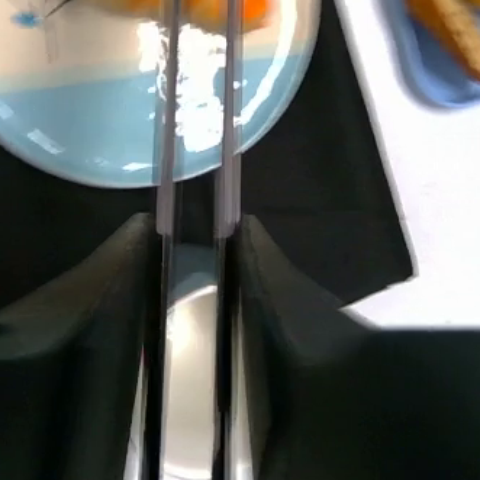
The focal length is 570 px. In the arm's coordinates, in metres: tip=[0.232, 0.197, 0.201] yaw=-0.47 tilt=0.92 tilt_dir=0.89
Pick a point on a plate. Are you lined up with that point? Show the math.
Plate: at (103, 135)
Where the gripper would land if it went straight down: (122, 195)
Error right in the picture ≈ -0.011 m
Error up in the picture ≈ 0.033 m
Picture right, in the arm's axes = (cos(yaw), sin(yaw)) = (cos(-0.47), sin(-0.47)) = (0.892, -0.453)
Picture up, in the arm's axes = (-sin(yaw), cos(yaw)) = (0.453, 0.892)
Move = error right × picture right + error up × picture up = -0.011 × (0.892, -0.453) + 0.033 × (0.453, 0.892) = (0.005, 0.034) m
New position = tip + move = (0.232, 0.197) + (0.005, 0.034) = (0.237, 0.231) m
Distance to move = √(0.005² + 0.034²) = 0.034 m
Lined up (within 0.02 m)? 0.034 ≥ 0.02, so no
